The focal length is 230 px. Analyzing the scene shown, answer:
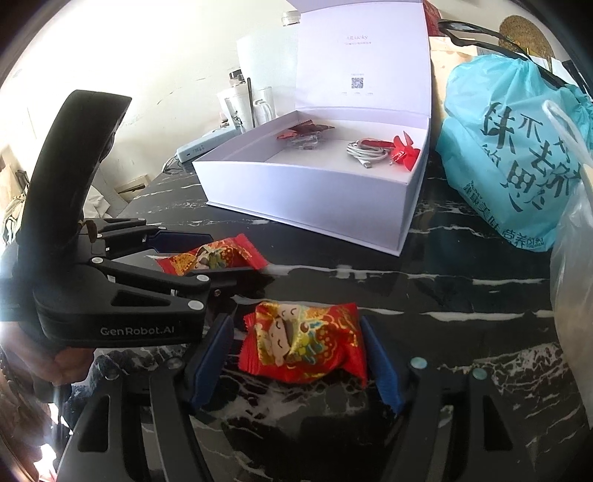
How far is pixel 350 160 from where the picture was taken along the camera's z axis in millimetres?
270

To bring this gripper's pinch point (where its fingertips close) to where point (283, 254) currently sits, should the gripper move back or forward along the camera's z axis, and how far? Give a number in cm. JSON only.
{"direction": "forward", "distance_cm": 5.0}

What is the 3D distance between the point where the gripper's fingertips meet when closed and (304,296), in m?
0.023

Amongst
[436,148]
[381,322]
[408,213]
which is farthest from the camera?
[436,148]

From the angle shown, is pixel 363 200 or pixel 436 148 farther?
pixel 436 148

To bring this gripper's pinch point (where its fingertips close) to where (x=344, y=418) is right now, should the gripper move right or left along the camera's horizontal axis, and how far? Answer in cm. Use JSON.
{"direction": "right", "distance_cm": 2.4}

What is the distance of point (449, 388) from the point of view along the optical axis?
60 millimetres

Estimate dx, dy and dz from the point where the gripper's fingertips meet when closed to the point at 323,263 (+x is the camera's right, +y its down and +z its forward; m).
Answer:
(0.020, -0.032, 0.036)

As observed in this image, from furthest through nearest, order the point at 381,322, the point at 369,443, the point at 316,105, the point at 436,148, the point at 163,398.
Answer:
the point at 316,105 → the point at 436,148 → the point at 381,322 → the point at 369,443 → the point at 163,398

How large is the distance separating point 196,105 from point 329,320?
790mm

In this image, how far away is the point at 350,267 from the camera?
0.158 m

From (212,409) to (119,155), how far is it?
1.172 m

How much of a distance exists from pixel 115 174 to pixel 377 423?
1.335m

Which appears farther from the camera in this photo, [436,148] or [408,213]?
[436,148]

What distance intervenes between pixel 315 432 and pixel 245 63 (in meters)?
0.581

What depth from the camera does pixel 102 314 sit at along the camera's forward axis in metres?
0.062

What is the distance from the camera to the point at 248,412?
101 mm

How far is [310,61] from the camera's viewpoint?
280mm

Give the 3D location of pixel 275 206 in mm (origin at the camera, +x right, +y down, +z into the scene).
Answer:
(-17, -45, 199)

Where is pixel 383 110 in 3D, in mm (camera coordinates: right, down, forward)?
(128, -211, 262)

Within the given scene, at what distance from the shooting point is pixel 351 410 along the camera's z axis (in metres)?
0.094

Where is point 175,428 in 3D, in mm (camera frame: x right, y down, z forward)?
(-32, 47, 43)

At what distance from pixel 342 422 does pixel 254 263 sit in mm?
116

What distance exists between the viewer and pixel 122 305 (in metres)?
0.075

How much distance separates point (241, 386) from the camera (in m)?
0.113

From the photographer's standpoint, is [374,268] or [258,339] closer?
[258,339]

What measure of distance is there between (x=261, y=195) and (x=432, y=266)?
154mm
